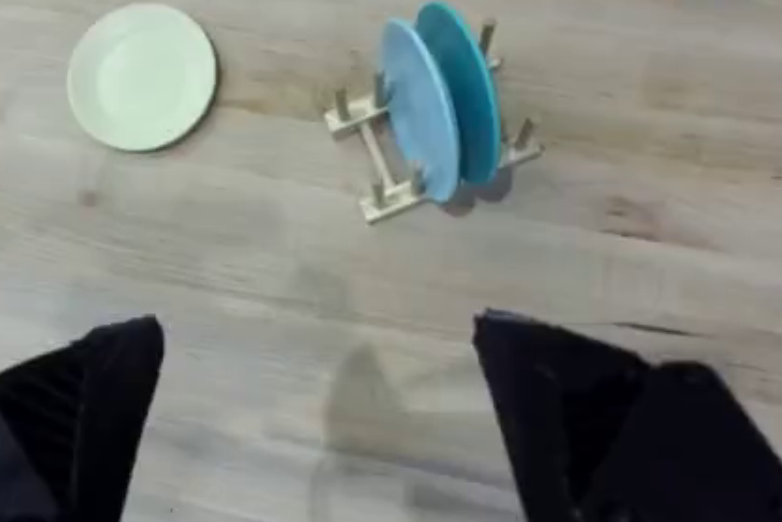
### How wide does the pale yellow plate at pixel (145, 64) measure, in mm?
115 mm

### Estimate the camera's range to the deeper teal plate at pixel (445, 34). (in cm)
39.1 cm

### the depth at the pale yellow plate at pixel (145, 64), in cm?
51.6 cm

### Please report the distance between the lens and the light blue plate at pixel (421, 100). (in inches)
15.9 in

